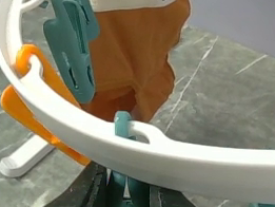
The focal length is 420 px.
the camera and the point at (83, 8) more than 10 centimeters apart?
Yes.
What depth would a depth sensor at the camera report for the point at (192, 182) (cm)? Roughly is fine.
About 11 centimeters.
Please estimate how far the point at (83, 8) lies from the point at (192, 182). Use cm. Roughly is fine.
About 13 centimeters.
distance from camera to the point at (6, 117) (cm)? Roughly is fine.
About 70 centimeters.
From the camera, how far is the point at (134, 89) (cm)? Roughly is fine.
About 29 centimeters.
Distance of the point at (113, 158) from camera < 6 centimeters?
No.
Which is farther out, the point at (212, 123) or the point at (89, 26)?
The point at (212, 123).
What's the length of the vector from the point at (113, 158) to the point at (212, 123) (cm)? Roughly is fine.
About 52 centimeters.
